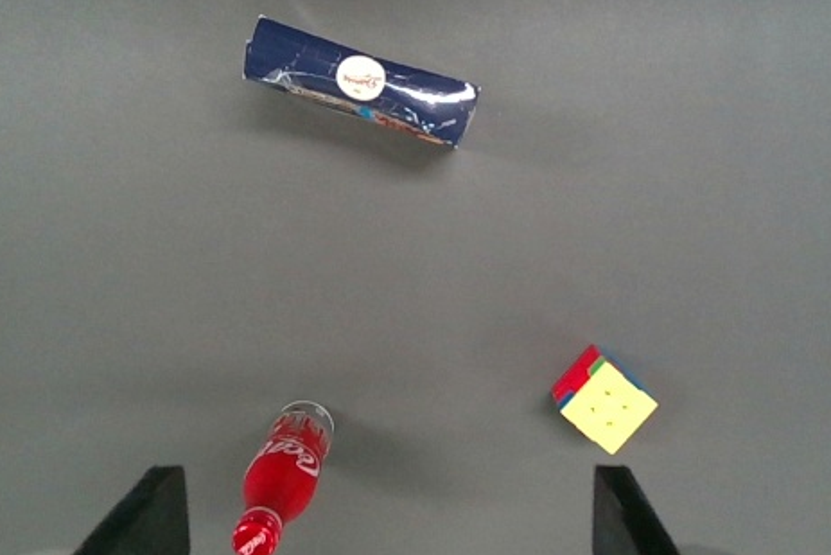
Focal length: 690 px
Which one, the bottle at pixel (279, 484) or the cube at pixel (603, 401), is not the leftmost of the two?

The cube

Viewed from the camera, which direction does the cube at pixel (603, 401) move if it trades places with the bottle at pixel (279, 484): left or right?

Left

